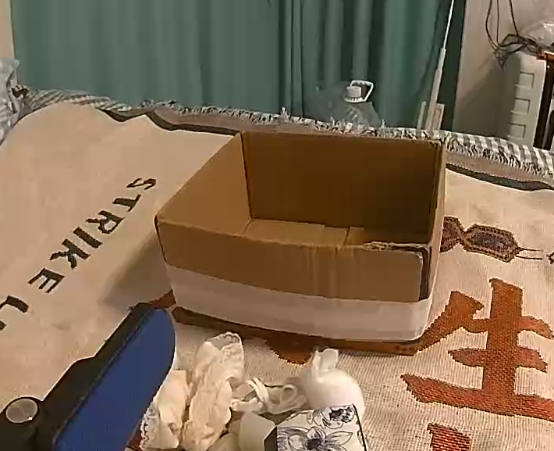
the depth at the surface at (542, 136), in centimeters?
162.1 cm
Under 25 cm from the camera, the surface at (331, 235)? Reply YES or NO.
NO
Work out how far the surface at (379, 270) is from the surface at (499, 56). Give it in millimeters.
1989 mm
